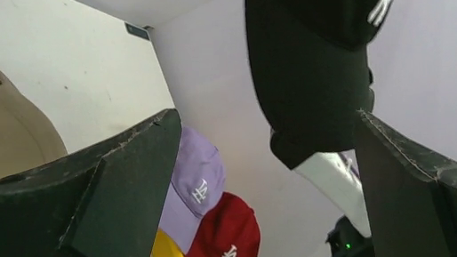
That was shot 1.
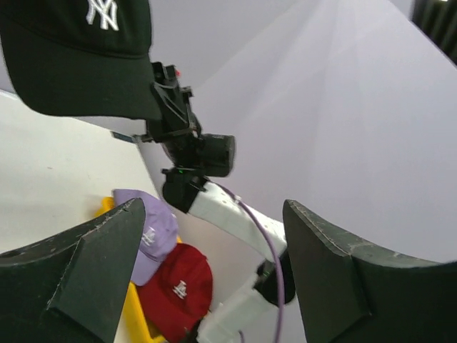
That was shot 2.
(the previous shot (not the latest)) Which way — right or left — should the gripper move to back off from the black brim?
left
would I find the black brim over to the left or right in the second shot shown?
left
